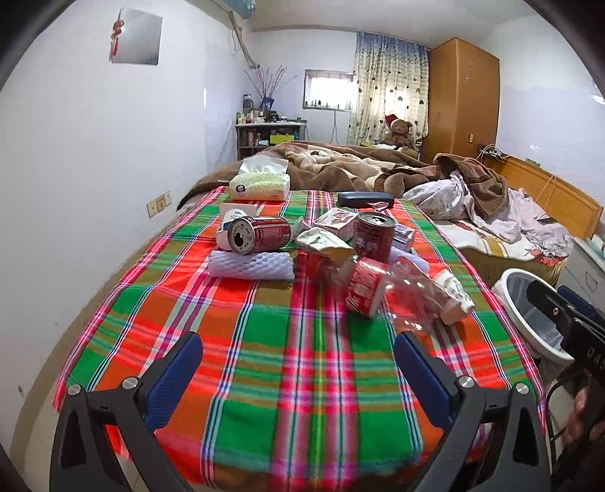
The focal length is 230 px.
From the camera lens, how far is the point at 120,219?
92.8 centimetres

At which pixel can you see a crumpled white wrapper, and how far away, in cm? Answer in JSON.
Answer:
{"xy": [325, 242], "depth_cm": 28.0}

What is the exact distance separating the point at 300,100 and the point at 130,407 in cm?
297.3

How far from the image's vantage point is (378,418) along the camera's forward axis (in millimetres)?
150

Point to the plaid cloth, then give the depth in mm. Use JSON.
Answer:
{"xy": [265, 360], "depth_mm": 197}

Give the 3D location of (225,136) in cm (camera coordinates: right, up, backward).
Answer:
(-72.7, 125.9, -193.3)

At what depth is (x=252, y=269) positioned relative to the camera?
10.96 inches

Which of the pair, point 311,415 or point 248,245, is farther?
point 248,245

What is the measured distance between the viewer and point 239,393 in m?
0.167

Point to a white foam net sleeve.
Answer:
(252, 265)

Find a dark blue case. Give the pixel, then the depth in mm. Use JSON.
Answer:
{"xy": [365, 199], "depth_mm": 514}

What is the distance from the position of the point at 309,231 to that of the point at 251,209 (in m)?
0.118

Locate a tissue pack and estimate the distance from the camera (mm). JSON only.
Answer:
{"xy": [261, 184], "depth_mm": 513}

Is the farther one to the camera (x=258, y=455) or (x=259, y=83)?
(x=259, y=83)

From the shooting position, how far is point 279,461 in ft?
0.401

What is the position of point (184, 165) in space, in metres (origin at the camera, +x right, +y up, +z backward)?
(-0.830, 0.719, -1.413)

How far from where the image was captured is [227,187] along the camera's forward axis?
23.46 inches

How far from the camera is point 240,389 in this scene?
0.171 m

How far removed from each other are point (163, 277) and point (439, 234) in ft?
1.715

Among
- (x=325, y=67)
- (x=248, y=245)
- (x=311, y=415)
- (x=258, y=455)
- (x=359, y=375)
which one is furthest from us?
(x=325, y=67)

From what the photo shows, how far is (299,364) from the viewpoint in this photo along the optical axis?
0.195 meters

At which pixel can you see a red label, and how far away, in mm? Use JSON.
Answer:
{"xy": [378, 291], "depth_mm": 217}

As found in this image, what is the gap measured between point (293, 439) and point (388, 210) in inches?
20.01
